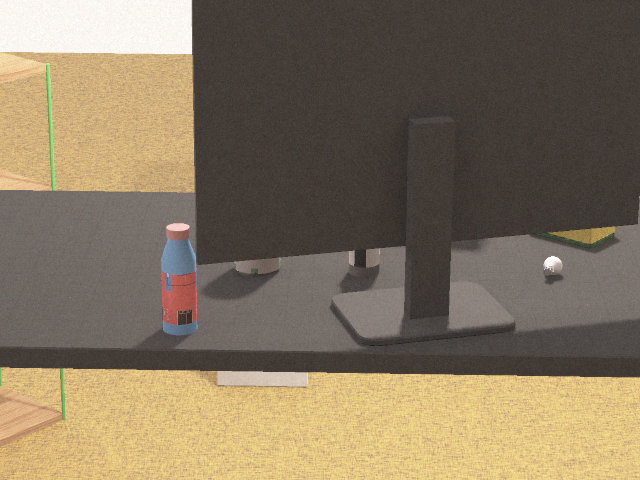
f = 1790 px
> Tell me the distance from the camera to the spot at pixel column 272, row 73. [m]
2.24
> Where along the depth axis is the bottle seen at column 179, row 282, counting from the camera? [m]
2.32
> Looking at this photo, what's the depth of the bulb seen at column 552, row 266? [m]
2.55
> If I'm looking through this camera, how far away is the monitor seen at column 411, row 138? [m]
2.31
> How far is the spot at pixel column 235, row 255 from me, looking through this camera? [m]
2.31
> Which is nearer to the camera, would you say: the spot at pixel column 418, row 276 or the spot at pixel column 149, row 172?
spot at pixel column 418, row 276
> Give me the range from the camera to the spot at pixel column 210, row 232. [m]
2.29
